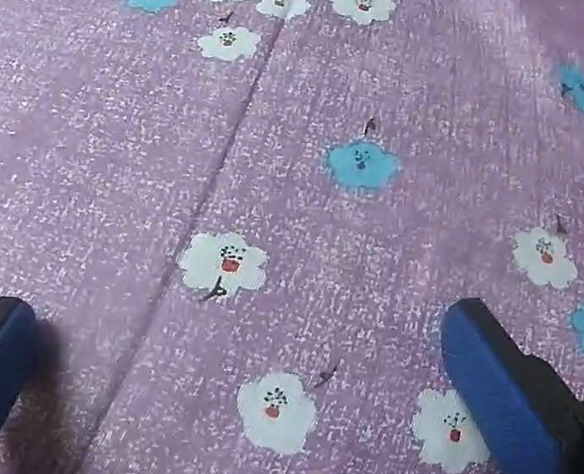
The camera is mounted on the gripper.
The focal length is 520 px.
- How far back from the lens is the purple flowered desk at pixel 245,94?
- 15 centimetres
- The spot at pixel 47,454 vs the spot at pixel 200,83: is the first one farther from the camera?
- no
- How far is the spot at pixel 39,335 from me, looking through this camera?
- 11 centimetres
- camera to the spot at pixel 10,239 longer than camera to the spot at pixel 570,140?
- no
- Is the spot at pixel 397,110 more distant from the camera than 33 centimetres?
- no
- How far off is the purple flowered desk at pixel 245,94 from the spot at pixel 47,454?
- 11 centimetres
